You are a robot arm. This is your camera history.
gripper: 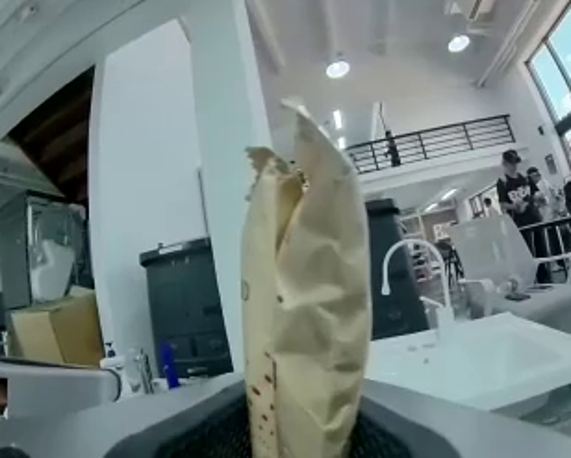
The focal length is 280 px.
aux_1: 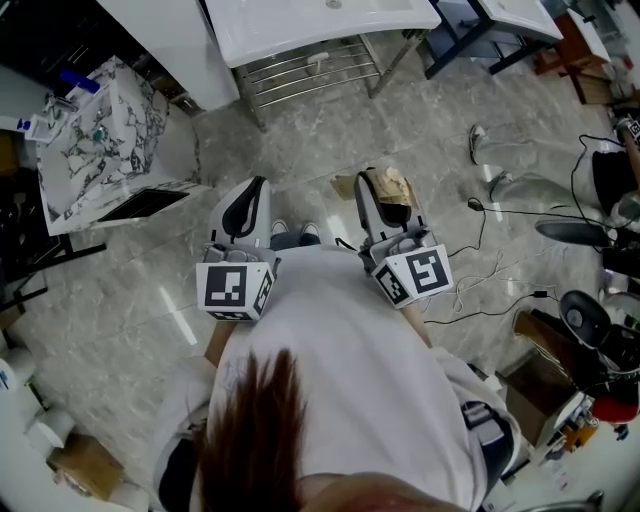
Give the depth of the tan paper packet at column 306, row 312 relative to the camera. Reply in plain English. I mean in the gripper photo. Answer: Looking through the camera, the tan paper packet at column 306, row 312 is about 7.2 centimetres away.
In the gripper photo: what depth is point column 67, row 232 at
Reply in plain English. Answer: Measured from the camera, point column 67, row 232 is 195.0 centimetres away.
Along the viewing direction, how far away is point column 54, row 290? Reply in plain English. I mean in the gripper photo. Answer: The z-distance from the camera to point column 54, row 290 is 171.1 centimetres.
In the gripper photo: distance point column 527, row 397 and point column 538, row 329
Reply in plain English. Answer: Going straight from point column 527, row 397 to point column 538, row 329 covers 34.2 centimetres.
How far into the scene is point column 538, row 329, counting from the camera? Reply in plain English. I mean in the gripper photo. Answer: From the lens, point column 538, row 329 is about 63.3 centimetres away.
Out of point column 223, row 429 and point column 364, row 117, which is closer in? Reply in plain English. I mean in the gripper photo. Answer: The nearer to the camera, of point column 223, row 429 and point column 364, row 117, is point column 223, row 429.
